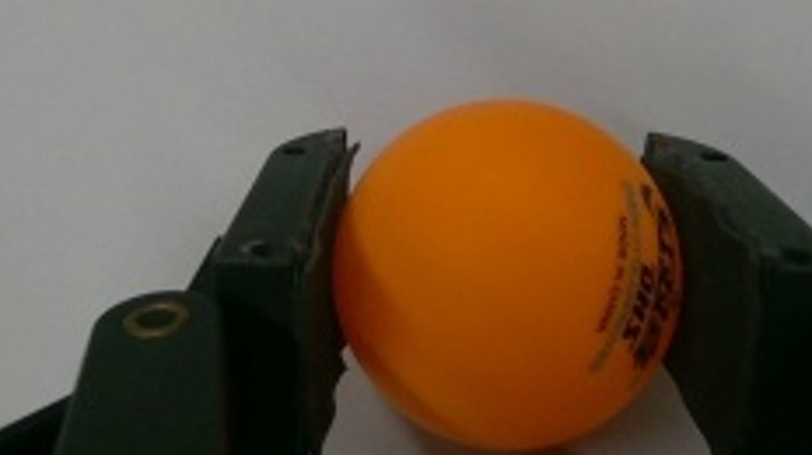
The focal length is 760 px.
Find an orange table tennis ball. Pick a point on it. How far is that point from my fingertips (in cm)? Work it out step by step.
Where the fingertips would meet: pixel (479, 177), depth: about 11.2 cm
Orange table tennis ball: pixel (505, 257), depth: about 6.9 cm
Ahead = object depth - fingertip depth = 6.9 - 11.2 = -4.3 cm
Right of the fingertips: about -0.1 cm
Down from the fingertips: about 0.5 cm
Distance = sqrt(ahead^2 + right^2 + down^2) = sqrt((-4.3)^2 + (-0.1)^2 + 0.5^2) = 4.3 cm
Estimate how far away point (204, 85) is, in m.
0.13
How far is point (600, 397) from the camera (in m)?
0.07
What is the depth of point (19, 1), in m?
0.14
